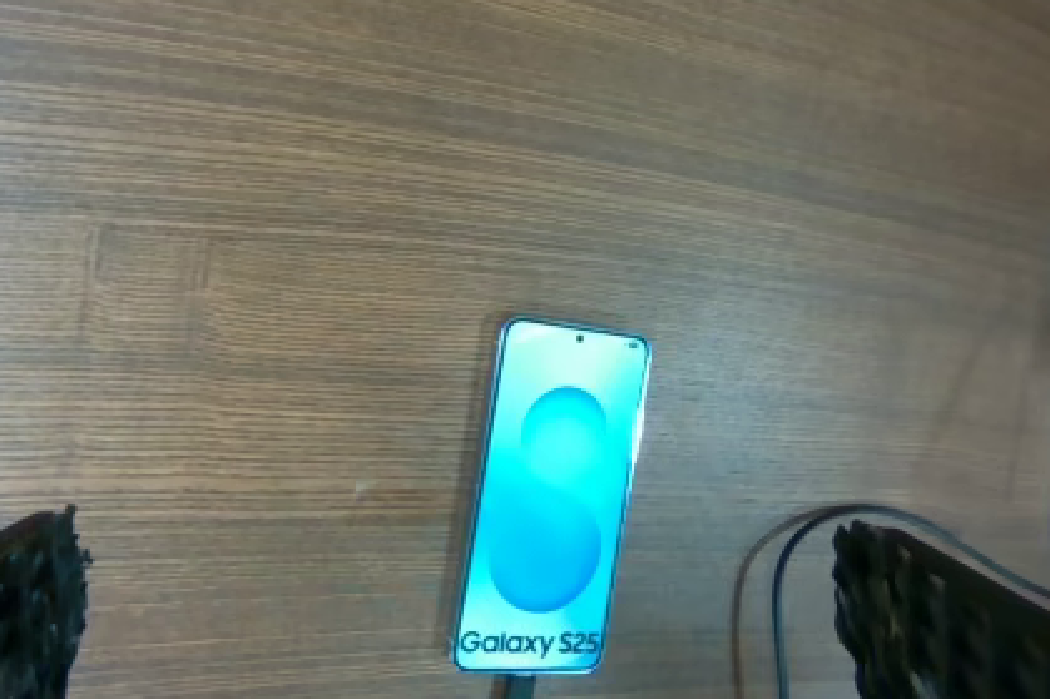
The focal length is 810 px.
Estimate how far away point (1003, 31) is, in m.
0.45
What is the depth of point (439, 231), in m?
0.33
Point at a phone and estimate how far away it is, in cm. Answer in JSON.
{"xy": [572, 369], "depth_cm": 34.3}
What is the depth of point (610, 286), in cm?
35.9
